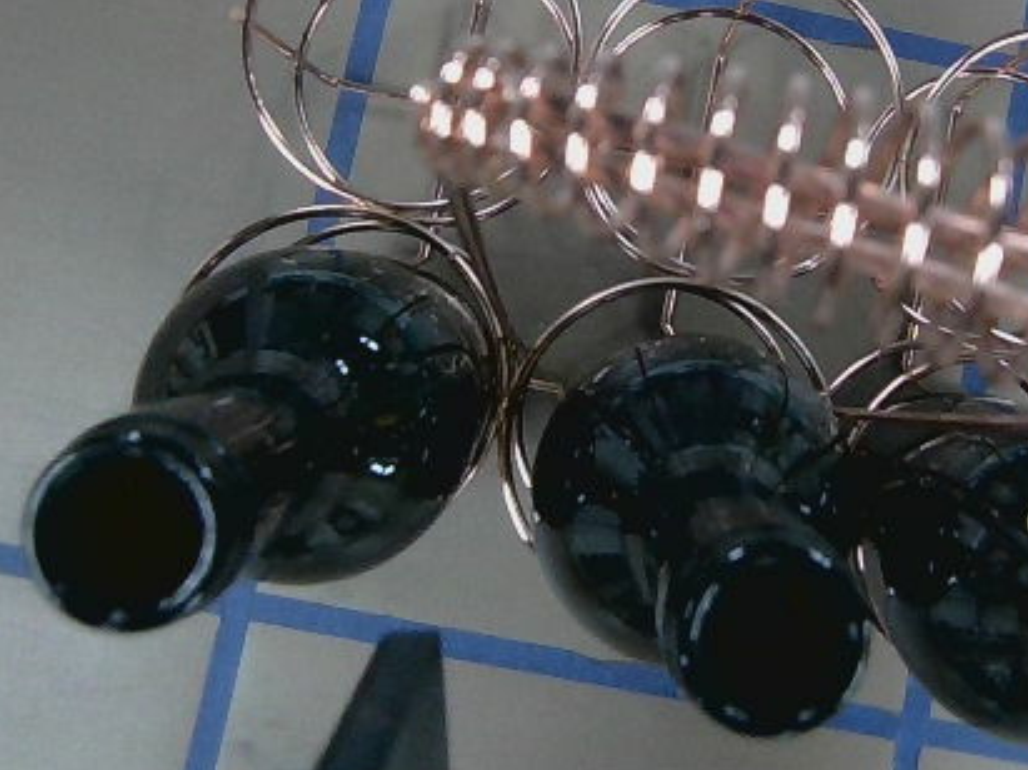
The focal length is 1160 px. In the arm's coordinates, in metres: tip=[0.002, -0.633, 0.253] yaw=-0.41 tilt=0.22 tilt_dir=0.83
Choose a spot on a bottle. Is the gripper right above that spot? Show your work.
Bottle: pixel (303, 426)
Going straight down, the gripper lands at: (751, 664)
Error right in the picture ≈ -0.068 m
Error up in the picture ≈ 0.033 m
Picture right, in the arm's axes = (cos(yaw), sin(yaw)) = (cos(-0.41), sin(-0.41)) = (0.917, -0.399)
Picture up, in the arm's axes = (-sin(yaw), cos(yaw)) = (0.399, 0.917)
Move = error right · picture right + error up · picture up = -0.068 · (0.917, -0.399) + 0.033 · (0.399, 0.917) = (-0.049, 0.057) m
Goal = tip + move = (0.002, -0.633) + (-0.049, 0.057) = (-0.047, -0.576) m
Length of the move = √((-0.049)² + 0.057²) = 0.075 m
Lined up (within 0.02 m)? 0.075 ≥ 0.02, so no
